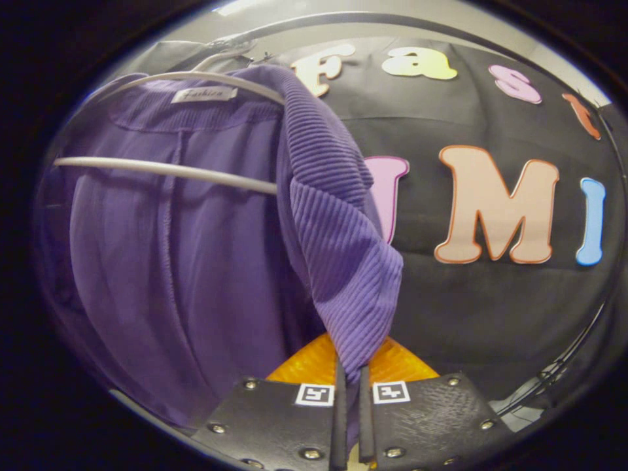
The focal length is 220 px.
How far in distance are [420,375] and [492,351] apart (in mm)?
600

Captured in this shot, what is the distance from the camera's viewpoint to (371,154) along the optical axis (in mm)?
456

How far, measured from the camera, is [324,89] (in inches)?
20.53

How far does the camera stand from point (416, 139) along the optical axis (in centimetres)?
40.0

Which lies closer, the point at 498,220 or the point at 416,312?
the point at 498,220

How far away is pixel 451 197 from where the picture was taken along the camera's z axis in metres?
0.37

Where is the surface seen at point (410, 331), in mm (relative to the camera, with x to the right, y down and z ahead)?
(243, 290, 448)

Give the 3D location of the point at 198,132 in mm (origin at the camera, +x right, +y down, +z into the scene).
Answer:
(-93, -89, 125)

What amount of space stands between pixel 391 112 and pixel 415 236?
371mm

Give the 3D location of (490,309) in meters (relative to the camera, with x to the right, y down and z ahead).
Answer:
(0.429, 0.211, 0.349)

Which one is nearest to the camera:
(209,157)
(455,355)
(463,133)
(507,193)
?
(209,157)

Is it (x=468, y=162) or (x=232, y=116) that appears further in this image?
(x=468, y=162)

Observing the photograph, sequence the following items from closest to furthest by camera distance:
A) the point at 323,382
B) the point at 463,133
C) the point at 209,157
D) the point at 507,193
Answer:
1. the point at 323,382
2. the point at 209,157
3. the point at 507,193
4. the point at 463,133

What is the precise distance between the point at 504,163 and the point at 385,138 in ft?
1.01

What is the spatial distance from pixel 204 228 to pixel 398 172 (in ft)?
1.40

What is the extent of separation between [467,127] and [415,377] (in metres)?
0.57

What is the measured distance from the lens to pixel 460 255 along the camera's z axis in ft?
1.24

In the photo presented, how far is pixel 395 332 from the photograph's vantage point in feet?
1.53

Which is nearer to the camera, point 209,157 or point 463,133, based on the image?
point 209,157

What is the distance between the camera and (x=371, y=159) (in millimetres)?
453

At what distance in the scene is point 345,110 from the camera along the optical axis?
1.589ft

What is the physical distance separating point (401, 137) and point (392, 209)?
206mm

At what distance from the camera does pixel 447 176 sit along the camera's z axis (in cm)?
37.2
